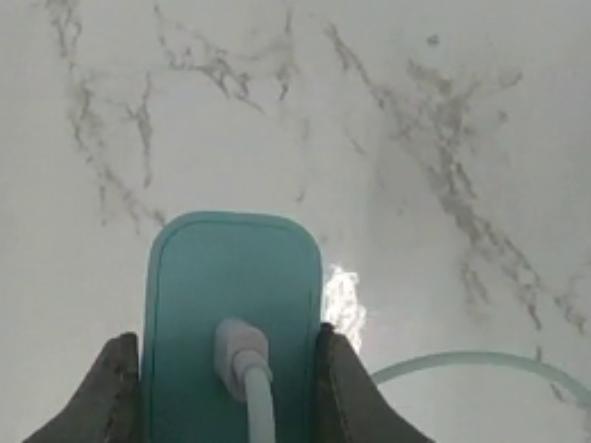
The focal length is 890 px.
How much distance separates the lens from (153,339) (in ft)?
0.445

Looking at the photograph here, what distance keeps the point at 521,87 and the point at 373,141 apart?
0.046 meters

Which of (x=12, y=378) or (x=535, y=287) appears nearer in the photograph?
(x=535, y=287)

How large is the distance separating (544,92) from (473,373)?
0.086 m

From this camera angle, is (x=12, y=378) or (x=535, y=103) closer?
(x=535, y=103)

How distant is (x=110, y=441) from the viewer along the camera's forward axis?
0.324 feet

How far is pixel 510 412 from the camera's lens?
0.269m

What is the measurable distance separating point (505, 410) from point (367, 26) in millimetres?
124

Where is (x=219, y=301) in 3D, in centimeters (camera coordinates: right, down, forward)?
(-1.2, 1.2, 13.7)

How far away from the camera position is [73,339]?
30.5 cm

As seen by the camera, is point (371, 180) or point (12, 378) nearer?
point (371, 180)

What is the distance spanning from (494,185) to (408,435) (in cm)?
17.8

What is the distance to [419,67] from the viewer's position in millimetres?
275

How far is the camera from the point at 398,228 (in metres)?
0.277

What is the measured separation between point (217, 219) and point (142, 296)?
167 mm

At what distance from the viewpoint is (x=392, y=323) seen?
27.8cm

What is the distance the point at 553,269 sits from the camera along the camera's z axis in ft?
0.872

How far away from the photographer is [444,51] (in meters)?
0.273

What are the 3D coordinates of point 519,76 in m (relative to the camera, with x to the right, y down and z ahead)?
(0.066, -0.043, 0.268)

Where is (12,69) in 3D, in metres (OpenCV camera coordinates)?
(-0.100, -0.054, 0.310)

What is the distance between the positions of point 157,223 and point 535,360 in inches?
5.00
